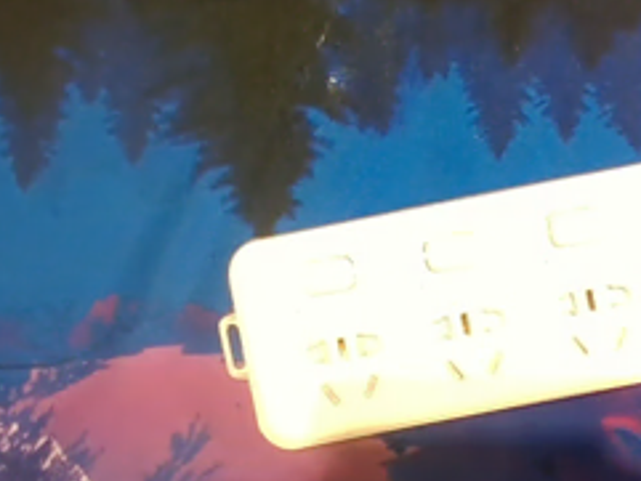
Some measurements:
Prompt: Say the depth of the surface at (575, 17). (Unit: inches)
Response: About 16.7 in from the camera.

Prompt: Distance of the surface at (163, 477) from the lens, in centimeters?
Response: Close to 42.9 cm.

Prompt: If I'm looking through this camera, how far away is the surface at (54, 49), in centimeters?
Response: That's 42.5 cm.

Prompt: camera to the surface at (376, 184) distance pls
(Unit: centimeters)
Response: Estimated at 42.6 cm.

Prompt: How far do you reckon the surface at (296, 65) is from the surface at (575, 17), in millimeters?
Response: Approximately 100 mm.

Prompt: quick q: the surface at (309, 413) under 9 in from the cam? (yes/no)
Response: no

